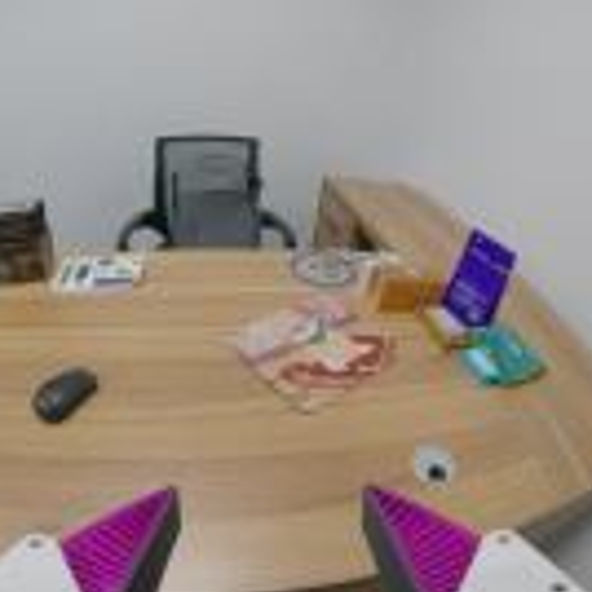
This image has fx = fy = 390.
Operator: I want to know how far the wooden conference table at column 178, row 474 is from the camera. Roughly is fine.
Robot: Approximately 41 cm.
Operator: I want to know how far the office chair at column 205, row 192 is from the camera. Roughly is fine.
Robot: Approximately 138 cm.
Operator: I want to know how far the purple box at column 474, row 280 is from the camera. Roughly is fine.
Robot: Approximately 77 cm.
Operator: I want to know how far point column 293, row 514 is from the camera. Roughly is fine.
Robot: Approximately 39 cm.
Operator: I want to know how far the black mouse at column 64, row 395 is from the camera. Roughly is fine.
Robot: Approximately 44 cm.
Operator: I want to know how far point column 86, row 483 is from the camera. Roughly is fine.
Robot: Approximately 37 cm.
